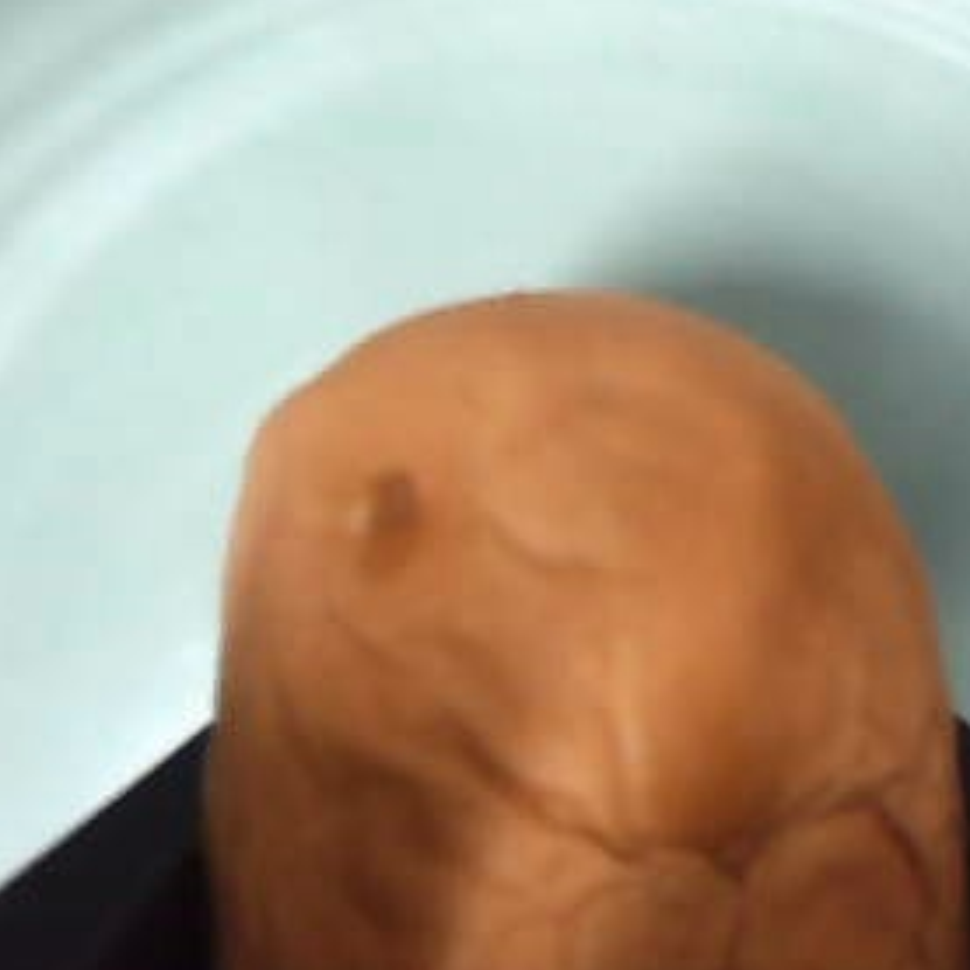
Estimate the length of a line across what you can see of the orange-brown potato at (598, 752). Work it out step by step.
True size ≈ 4.5 cm
Opposite edges: (215, 752), (950, 752)
Size in pixels = 950 − 215 = 735 px
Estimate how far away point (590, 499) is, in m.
0.095
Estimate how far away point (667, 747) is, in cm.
8.7
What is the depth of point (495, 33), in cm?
15.1
